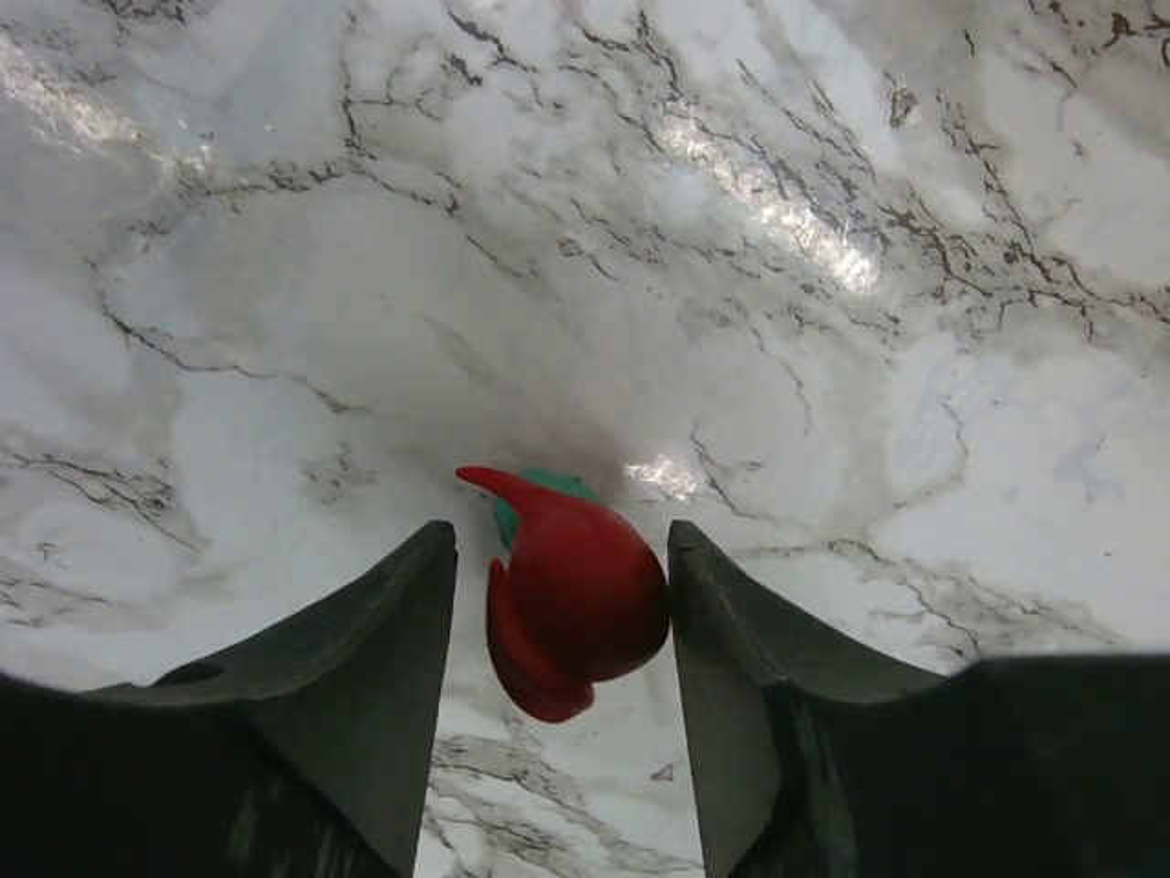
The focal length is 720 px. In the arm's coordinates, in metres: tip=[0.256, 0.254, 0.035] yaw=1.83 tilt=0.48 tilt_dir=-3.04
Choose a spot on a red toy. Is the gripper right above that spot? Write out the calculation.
Red toy: pixel (578, 602)
Spot straight below the gripper: (560, 537)
Error right in the image ≈ 0.003 m
Error up in the image ≈ -0.001 m
Image right, in the arm's axes = (cos(yaw), sin(yaw)) = (cos(1.83), sin(1.83)) = (-0.256, 0.967)
Image up, in the arm's axes = (-sin(yaw), cos(yaw)) = (-0.967, -0.256)
Move = error right × image right + error up × image up = 0.003 × (-0.256, 0.967) + (-0.001) × (-0.967, -0.256) = (0.000, 0.003) m
Goal = tip + move = (0.256, 0.254) + (0.000, 0.003) = (0.256, 0.257) m
Length of the move = √(0.000² + 0.003²) = 0.003 m
Lined up (within 0.02 m)? 0.003 < 0.02, so yes
